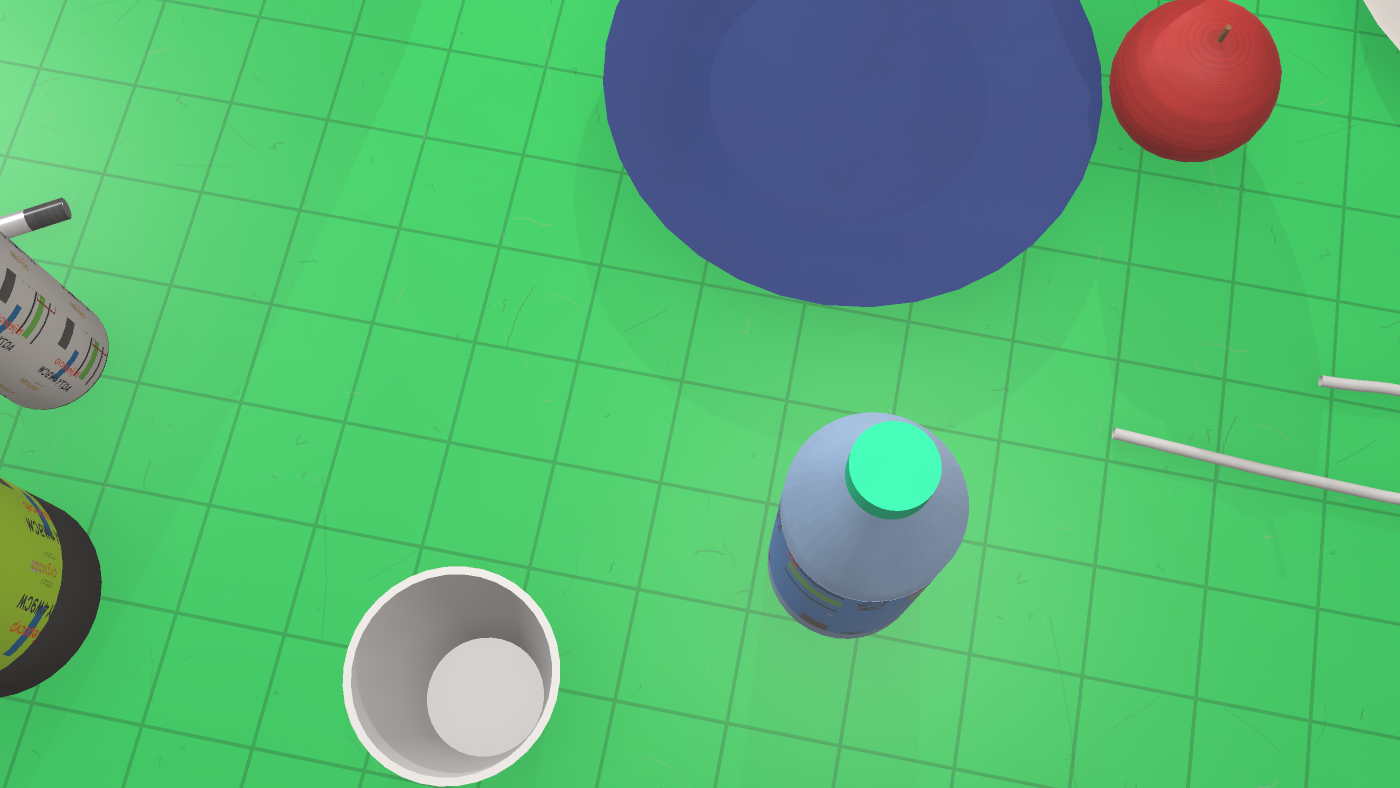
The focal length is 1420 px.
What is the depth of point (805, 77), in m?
0.684
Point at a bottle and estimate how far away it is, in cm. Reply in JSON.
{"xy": [865, 523], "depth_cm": 47.4}
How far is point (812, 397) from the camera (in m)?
0.640
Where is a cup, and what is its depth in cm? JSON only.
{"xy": [451, 676], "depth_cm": 59.9}
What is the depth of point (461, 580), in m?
0.532
